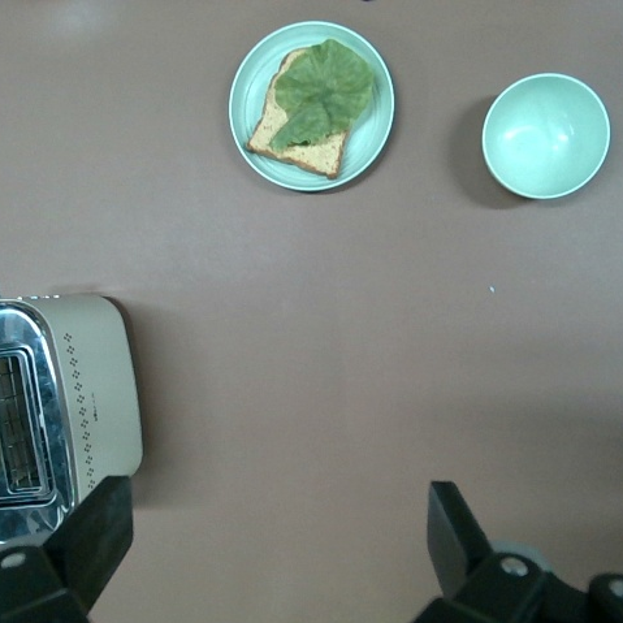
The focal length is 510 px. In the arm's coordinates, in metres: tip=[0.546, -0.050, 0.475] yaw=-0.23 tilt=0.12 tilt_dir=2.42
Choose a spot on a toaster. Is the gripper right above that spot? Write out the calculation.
Toaster: pixel (46, 358)
Spot straight below the gripper: (344, 353)
Offset right in the image ≈ -0.287 m
Offset up in the image ≈ 0.017 m
Image right, in the arm's axes = (cos(yaw), sin(yaw)) = (cos(-0.23), sin(-0.23)) = (0.974, -0.228)
Image up, in the arm's axes = (-sin(yaw), cos(yaw)) = (0.228, 0.974)
Move = offset right × image right + offset up × image up = -0.287 × (0.974, -0.228) + 0.017 × (0.228, 0.974) = (-0.276, 0.082) m
Target = tip + move = (0.546, -0.050) + (-0.276, 0.082) = (0.270, 0.032) m
Length of the move = √((-0.276)² + 0.082²) = 0.288 m
Lined up (within 0.02 m)? 0.288 ≥ 0.02, so no
